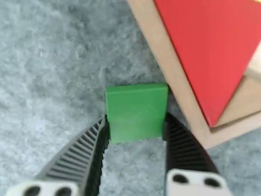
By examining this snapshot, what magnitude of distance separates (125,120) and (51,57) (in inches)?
2.06

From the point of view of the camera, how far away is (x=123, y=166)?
13.2cm

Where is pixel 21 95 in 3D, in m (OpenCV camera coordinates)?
(-0.060, -0.001, 0.106)

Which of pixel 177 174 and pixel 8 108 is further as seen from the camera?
pixel 8 108

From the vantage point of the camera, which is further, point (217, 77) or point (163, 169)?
point (163, 169)

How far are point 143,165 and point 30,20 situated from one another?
112 millimetres

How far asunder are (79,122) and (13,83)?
0.041m

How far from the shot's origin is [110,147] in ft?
0.404

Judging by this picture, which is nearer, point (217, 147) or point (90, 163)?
point (90, 163)

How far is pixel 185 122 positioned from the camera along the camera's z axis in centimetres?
11.8

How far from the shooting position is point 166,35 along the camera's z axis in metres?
0.087

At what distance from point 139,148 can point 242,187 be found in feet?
0.312

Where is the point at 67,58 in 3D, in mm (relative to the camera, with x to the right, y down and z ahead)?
(-31, -20, 97)

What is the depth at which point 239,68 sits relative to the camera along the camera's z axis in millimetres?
95

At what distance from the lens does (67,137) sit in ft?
0.393

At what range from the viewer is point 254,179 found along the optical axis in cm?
14.2

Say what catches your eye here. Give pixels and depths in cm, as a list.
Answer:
- green square [136, 110]: 10.5 cm

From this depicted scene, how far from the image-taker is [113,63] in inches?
3.87
